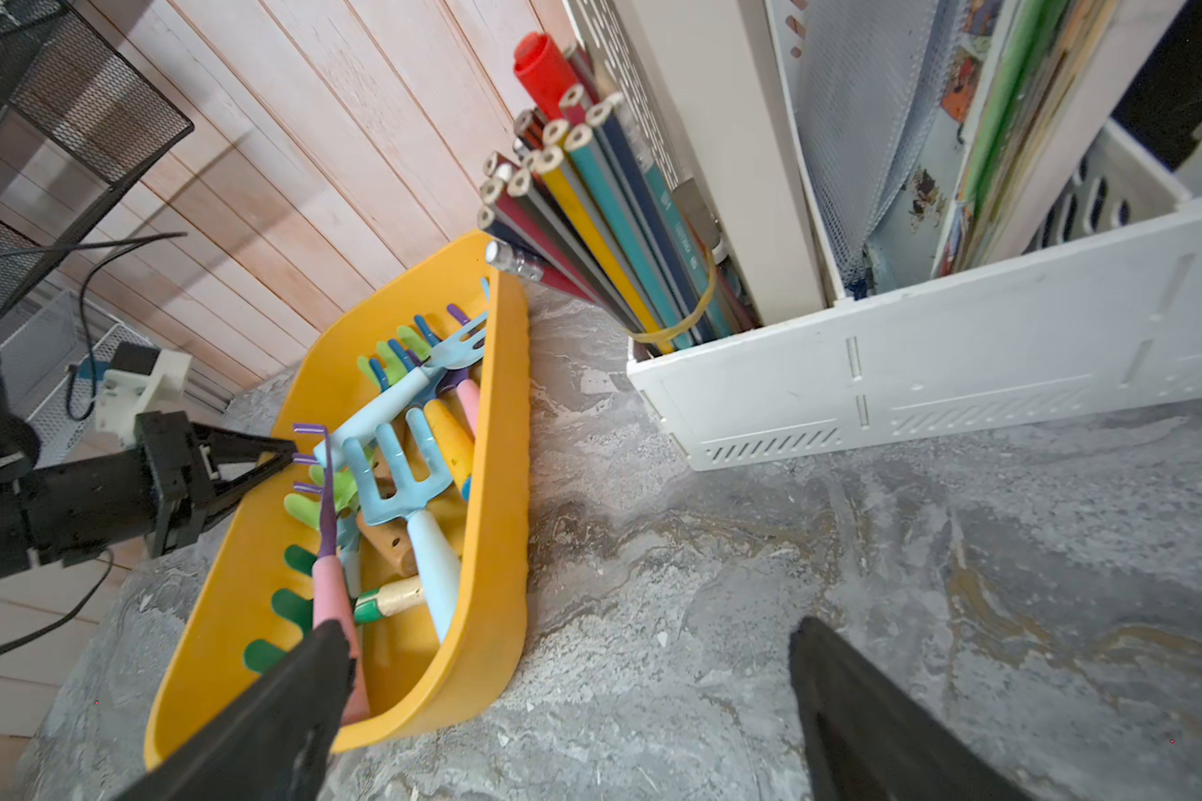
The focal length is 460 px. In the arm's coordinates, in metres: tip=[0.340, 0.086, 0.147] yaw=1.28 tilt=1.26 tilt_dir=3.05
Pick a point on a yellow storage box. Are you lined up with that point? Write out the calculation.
Yellow storage box: at (433, 682)
Going straight down, the gripper lands at: (758, 739)
Gap right in the image ≈ -0.107 m
Gap up in the image ≈ 0.015 m
Image right, in the arm's axes = (cos(yaw), sin(yaw)) = (cos(1.28), sin(1.28)) = (0.287, 0.958)
Image up, in the arm's axes = (-sin(yaw), cos(yaw)) = (-0.958, 0.287)
Move = gap right × image right + gap up × image up = -0.107 × (0.287, 0.958) + 0.015 × (-0.958, 0.287) = (-0.045, -0.098) m
Goal = tip + move = (0.340, 0.086) + (-0.045, -0.098) = (0.295, -0.012) m
Distance to move = √((-0.045)² + (-0.098)²) = 0.108 m
Lined up (within 0.02 m)? 0.108 ≥ 0.02, so no
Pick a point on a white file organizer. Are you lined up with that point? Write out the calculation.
White file organizer: at (1113, 320)
Going straight down, the gripper lands at: (758, 739)
Gap right in the image ≈ 0.149 m
Gap up in the image ≈ 0.087 m
Image right, in the arm's axes = (cos(yaw), sin(yaw)) = (cos(1.28), sin(1.28)) = (0.287, 0.958)
Image up, in the arm's axes = (-sin(yaw), cos(yaw)) = (-0.958, 0.287)
Move = gap right × image right + gap up × image up = 0.149 × (0.287, 0.958) + 0.087 × (-0.958, 0.287) = (-0.041, 0.168) m
Goal = tip + move = (0.340, 0.086) + (-0.041, 0.168) = (0.299, 0.254) m
Distance to move = √((-0.041)² + 0.168²) = 0.173 m
Lined up (within 0.02 m)? 0.173 ≥ 0.02, so no
